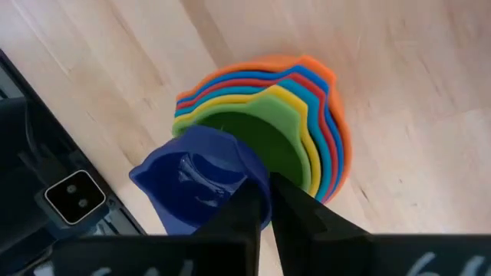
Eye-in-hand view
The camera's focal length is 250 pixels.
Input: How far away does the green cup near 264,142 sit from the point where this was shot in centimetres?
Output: 10.4
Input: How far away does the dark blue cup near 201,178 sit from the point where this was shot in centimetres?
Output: 11.5
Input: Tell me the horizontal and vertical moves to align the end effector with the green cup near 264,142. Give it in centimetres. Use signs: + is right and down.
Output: -0.1, -1.8
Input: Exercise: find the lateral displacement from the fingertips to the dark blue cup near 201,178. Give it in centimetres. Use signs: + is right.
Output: -2.9
